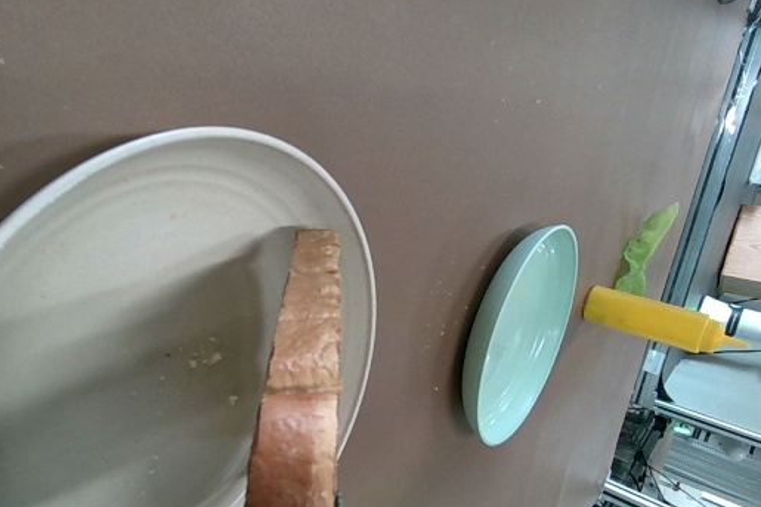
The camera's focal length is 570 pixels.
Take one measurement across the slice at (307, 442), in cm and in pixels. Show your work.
Real span ≈ 1.8 cm
Edges: (255, 439), (337, 445)
Span in the image = sqrt((337 - 255)^2 + (445 - 439)^2) = 82 px
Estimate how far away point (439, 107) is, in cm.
32.4
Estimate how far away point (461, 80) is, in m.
0.334
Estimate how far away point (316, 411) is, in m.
0.130
